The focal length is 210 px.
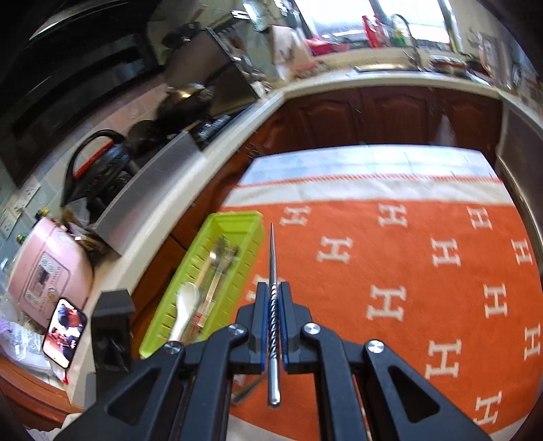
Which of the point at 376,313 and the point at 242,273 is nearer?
the point at 376,313

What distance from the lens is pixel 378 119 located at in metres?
0.74

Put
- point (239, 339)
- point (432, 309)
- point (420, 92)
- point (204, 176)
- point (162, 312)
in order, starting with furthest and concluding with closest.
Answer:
point (420, 92) > point (204, 176) > point (162, 312) > point (432, 309) > point (239, 339)

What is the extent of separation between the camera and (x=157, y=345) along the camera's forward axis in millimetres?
272

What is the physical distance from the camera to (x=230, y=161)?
586mm

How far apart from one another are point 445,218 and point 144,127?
43.94 inches

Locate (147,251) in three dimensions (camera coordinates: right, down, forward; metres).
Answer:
(-0.250, 0.035, 0.362)

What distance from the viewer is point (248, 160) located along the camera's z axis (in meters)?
0.66

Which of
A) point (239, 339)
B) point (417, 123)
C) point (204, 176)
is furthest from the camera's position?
point (417, 123)

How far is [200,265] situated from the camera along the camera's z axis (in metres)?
0.37

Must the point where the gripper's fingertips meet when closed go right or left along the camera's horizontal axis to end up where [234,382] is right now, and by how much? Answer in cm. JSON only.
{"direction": "left", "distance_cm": 5.1}

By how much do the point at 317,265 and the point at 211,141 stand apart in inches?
20.63

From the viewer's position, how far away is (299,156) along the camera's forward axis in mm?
533

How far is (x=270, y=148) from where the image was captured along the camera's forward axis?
77.8cm

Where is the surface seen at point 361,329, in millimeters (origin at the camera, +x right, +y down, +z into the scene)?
(107, 115, 214)

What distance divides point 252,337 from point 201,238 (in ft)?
1.09

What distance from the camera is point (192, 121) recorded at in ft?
2.23

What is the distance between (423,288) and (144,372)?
11.35 inches

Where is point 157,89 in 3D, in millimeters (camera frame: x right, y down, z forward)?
(-613, -774, 784)

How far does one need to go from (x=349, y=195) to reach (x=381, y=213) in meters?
0.07

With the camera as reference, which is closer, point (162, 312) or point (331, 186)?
point (162, 312)

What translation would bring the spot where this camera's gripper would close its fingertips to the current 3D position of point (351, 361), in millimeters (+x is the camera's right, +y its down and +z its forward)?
(29, 12, -65)

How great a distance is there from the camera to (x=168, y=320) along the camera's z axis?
30.0 centimetres

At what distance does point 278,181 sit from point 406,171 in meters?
0.29

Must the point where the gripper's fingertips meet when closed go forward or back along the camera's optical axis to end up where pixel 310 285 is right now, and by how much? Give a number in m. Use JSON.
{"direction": "forward", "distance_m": 0.152}

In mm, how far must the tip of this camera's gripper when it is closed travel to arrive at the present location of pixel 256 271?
206

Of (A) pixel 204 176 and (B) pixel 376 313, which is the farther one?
(A) pixel 204 176
